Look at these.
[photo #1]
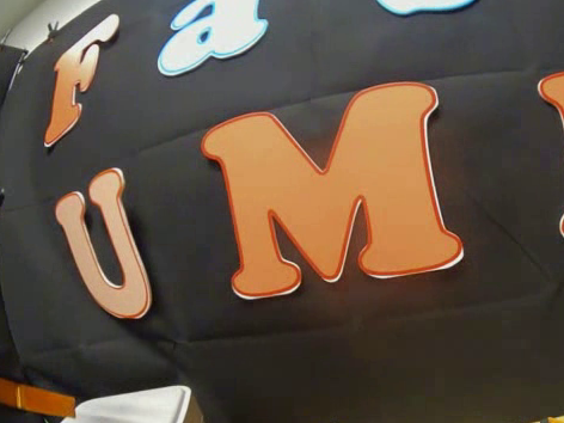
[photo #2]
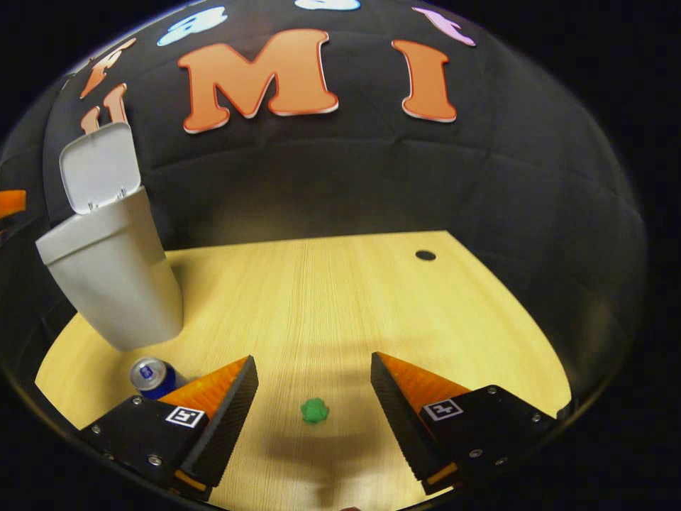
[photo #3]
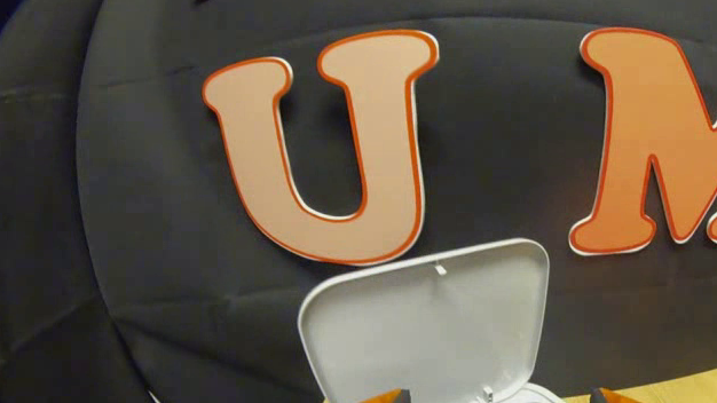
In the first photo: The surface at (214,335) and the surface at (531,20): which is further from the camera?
The surface at (214,335).
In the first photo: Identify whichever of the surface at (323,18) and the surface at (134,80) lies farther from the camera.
The surface at (134,80).
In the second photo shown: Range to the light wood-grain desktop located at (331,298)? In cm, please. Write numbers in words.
Thirty-six centimetres.
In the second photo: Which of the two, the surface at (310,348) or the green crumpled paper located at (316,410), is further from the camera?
The surface at (310,348).
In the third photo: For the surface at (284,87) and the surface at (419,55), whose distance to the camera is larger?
The surface at (284,87).
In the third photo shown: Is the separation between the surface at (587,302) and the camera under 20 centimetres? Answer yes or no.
No.
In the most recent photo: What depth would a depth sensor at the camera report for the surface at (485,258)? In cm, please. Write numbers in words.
Twenty-five centimetres.
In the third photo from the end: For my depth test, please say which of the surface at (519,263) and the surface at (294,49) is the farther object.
The surface at (294,49).
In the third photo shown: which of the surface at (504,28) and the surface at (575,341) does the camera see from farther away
The surface at (575,341).
